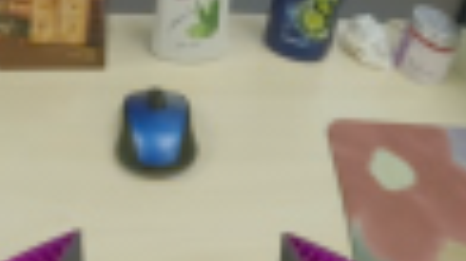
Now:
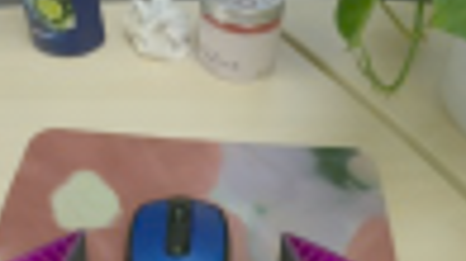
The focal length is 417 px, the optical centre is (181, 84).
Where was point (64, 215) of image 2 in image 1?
[385, 181]
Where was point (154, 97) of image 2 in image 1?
[387, 96]
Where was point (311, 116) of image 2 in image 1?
out of view
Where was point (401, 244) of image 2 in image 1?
out of view
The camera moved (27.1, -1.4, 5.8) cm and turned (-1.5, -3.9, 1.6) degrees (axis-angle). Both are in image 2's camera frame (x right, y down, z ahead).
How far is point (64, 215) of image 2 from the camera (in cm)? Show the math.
In image 1: (385, 181)
Lens distortion: too large to triangulate
Depth by eye: about 25.0 cm
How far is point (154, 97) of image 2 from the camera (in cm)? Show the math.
In image 1: (387, 96)
Lens distortion: too large to triangulate
Depth by eye: about 33.7 cm
